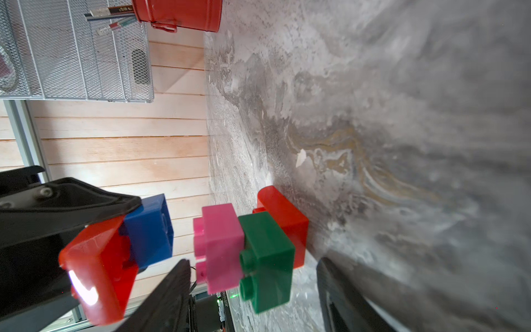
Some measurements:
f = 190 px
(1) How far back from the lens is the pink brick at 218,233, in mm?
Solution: ~91 millimetres
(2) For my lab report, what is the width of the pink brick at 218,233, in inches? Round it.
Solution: ~1 inch
